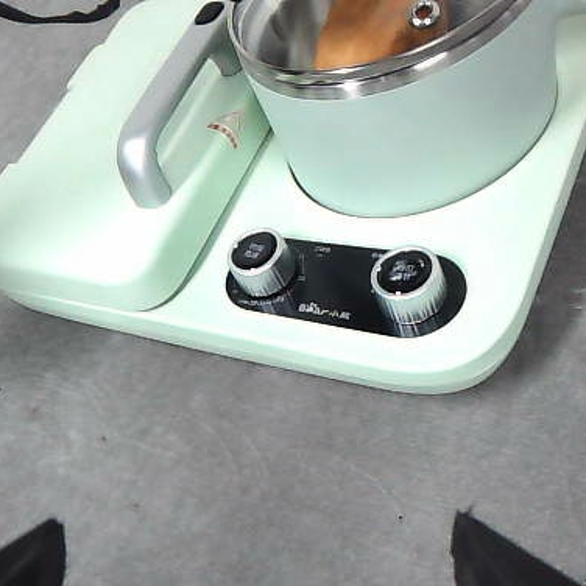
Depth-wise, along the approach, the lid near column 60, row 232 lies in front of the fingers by 32.9 cm.
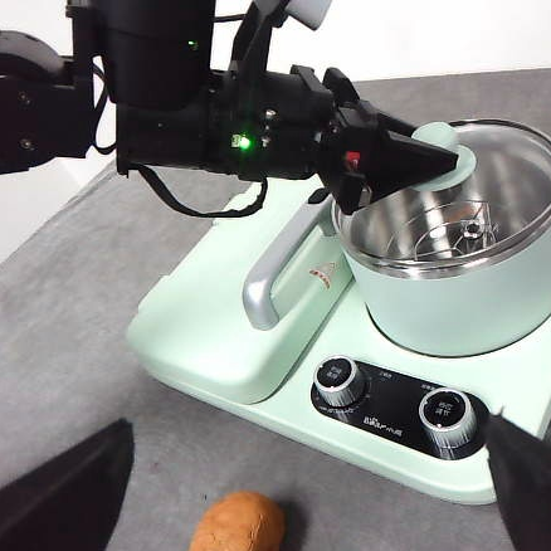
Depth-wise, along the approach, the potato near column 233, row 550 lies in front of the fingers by 18.7 cm.
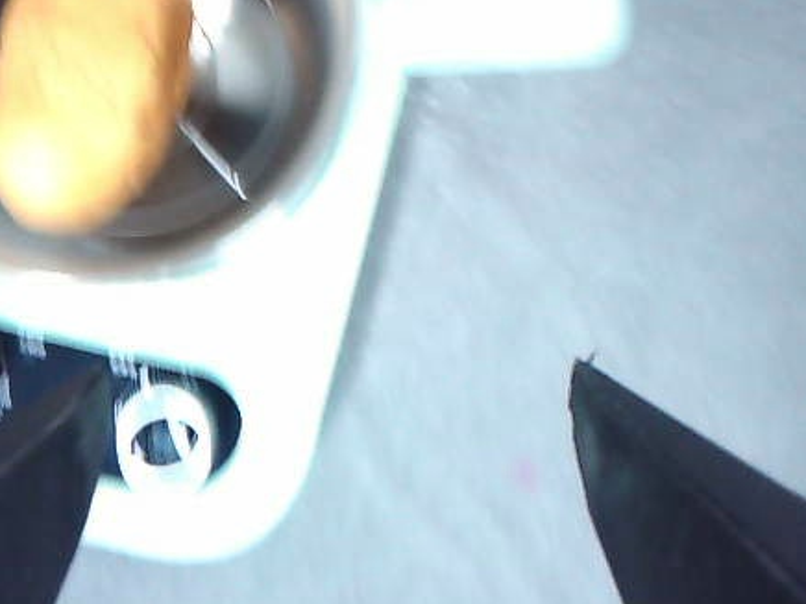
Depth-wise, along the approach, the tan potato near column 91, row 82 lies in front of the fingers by 12.4 cm.
